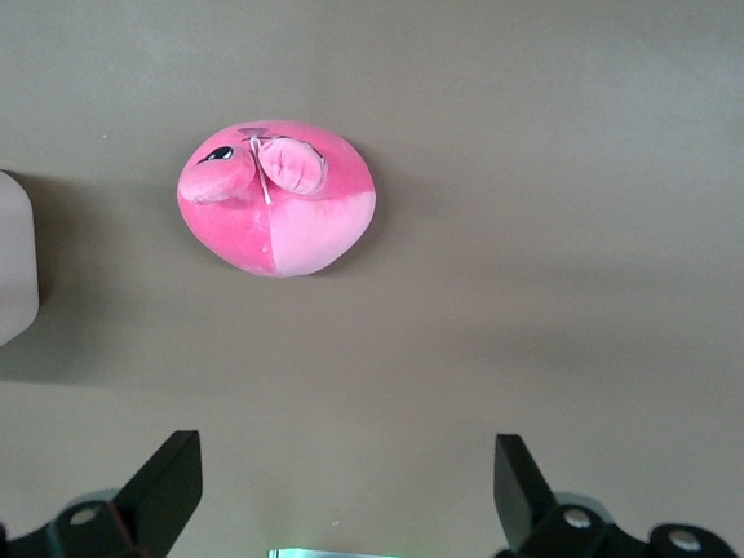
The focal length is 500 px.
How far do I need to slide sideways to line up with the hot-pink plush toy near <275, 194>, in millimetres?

left by 80 mm

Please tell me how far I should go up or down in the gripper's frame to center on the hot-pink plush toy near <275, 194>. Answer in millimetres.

up by 88 mm

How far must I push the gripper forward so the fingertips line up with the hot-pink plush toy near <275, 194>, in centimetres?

approximately 26.9 cm

